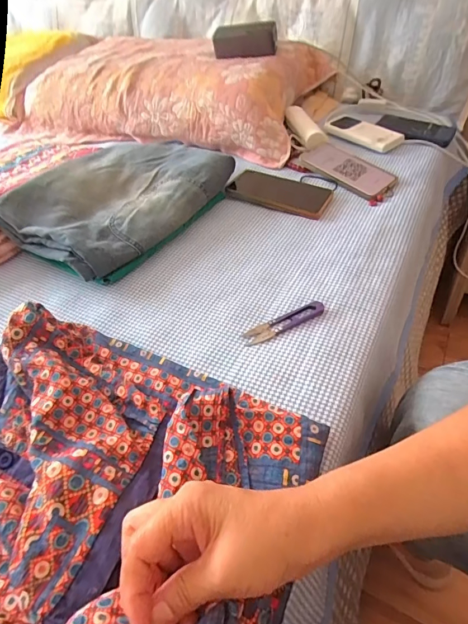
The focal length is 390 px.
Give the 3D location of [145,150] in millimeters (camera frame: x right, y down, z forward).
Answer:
(-153, -280, 670)

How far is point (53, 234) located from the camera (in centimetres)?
50.7

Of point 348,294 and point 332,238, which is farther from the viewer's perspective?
point 332,238

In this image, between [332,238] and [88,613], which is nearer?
[88,613]

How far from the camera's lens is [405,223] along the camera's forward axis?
0.567 m

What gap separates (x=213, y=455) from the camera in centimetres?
32.9

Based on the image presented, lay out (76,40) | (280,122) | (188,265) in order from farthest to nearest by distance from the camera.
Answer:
(76,40), (280,122), (188,265)

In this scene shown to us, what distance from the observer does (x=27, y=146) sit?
2.410 feet

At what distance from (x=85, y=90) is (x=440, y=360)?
106.0cm

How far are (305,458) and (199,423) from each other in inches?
3.63

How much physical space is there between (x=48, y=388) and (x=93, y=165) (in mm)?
399

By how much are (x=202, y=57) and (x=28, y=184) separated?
0.497 meters

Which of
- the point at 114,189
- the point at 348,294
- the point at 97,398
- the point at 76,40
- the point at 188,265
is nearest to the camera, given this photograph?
the point at 97,398

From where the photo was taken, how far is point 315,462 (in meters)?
0.322

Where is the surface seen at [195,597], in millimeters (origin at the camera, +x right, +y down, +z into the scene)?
(-21, 160, 226)

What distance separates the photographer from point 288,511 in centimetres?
23.5

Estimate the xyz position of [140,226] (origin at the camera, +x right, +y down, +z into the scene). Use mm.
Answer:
(-130, -119, 540)

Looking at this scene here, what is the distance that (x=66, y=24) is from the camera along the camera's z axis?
119.2 centimetres

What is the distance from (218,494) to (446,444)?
158 millimetres

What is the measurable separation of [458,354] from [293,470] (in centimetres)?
86.7

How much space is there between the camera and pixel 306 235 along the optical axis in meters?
0.566

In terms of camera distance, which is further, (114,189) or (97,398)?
(114,189)

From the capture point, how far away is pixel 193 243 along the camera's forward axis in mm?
573
